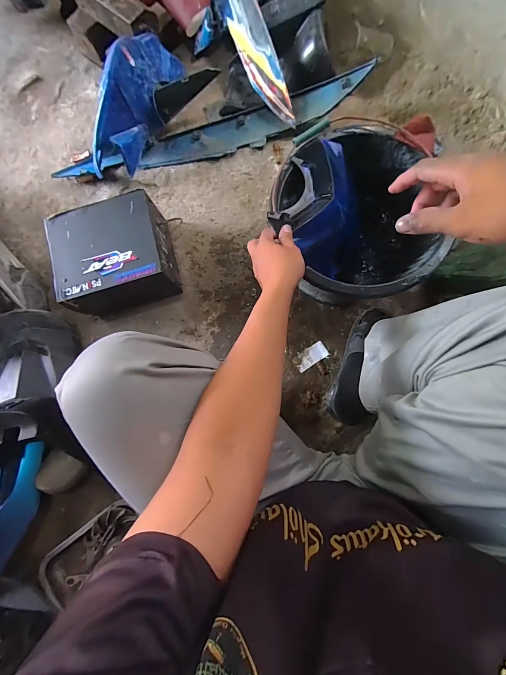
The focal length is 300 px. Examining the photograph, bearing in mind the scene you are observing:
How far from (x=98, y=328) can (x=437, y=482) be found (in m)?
0.839

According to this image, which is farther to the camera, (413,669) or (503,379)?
(503,379)

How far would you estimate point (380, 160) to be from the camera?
0.613 m

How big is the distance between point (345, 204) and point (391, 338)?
0.867 ft

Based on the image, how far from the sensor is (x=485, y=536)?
12.68 inches

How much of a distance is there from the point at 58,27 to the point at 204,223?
0.885 m

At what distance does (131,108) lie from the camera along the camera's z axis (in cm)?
76.2

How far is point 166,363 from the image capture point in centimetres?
32.4

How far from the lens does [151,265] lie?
66.1 centimetres

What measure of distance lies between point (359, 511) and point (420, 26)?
122.7 centimetres

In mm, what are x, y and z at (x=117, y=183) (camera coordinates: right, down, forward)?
(-401, -457, 891)

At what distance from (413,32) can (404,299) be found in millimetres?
781

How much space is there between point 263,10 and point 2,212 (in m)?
0.924

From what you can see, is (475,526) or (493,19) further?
(493,19)

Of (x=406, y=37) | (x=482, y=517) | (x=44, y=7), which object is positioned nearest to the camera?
(x=482, y=517)

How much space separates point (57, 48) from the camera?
0.979m

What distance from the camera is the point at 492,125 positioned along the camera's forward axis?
2.653 feet

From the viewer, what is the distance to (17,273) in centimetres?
76.3

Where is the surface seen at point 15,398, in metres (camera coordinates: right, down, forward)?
(-0.543, 0.138, 0.686)

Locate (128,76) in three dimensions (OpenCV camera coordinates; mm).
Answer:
(-300, -629, 724)

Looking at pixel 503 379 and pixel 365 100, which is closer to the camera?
pixel 503 379

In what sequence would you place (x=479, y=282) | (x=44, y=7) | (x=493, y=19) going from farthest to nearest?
(x=44, y=7)
(x=493, y=19)
(x=479, y=282)

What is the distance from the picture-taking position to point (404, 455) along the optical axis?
1.190 feet
